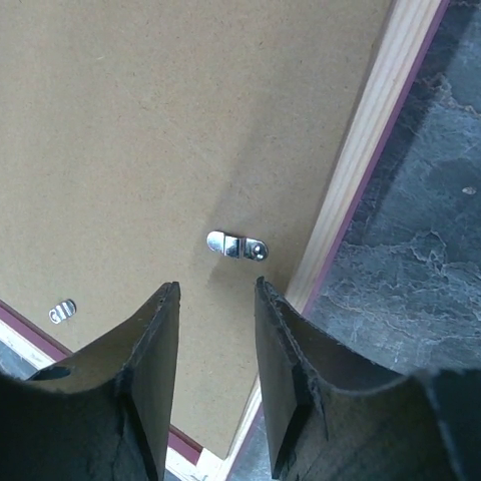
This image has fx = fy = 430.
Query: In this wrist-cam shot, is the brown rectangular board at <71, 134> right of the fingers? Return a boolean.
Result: False
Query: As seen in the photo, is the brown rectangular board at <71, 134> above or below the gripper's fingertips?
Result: Above
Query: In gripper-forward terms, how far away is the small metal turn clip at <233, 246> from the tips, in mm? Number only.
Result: 15
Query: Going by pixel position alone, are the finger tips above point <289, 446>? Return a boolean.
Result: True
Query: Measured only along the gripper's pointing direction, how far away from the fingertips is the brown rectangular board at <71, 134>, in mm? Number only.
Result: 67
